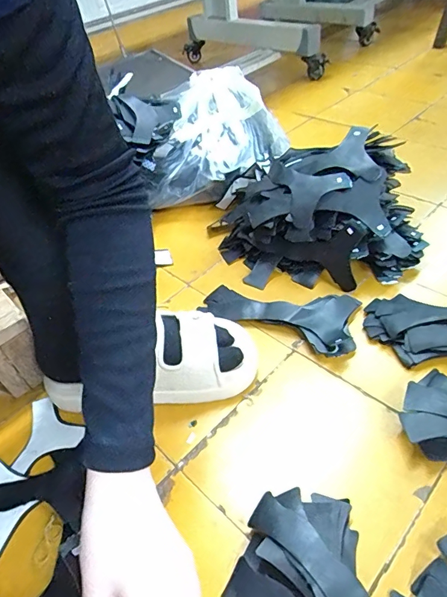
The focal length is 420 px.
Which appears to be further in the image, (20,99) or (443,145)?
(443,145)

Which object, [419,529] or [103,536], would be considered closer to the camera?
[103,536]

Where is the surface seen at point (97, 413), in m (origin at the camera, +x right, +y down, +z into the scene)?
(-0.089, 0.082, 0.301)

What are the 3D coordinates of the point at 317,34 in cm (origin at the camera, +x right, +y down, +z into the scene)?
(23.3, -65.2, 105.0)

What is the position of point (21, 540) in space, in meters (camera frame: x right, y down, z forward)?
(-0.194, 0.232, 0.408)

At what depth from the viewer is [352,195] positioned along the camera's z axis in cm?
56.1

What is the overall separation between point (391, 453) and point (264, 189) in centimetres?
38.9

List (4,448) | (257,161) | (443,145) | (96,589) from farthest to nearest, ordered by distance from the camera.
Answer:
(443,145)
(257,161)
(4,448)
(96,589)

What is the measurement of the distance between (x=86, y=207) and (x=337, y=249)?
1.214ft

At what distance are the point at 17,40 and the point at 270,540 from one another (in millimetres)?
405

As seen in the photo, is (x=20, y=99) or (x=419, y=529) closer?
(x=20, y=99)

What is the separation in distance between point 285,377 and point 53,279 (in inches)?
11.35

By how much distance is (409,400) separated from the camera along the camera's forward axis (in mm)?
438

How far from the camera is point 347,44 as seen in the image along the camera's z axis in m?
1.211

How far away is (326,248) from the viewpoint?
0.583 metres

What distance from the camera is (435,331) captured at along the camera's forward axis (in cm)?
49.1

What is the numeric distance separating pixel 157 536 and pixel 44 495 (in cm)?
19.5

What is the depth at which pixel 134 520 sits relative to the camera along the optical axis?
0.292 meters

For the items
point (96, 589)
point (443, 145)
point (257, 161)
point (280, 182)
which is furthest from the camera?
point (443, 145)

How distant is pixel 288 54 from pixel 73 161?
3.295 feet

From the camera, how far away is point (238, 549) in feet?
1.262

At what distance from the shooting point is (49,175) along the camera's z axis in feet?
0.980

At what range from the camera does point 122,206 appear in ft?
1.050
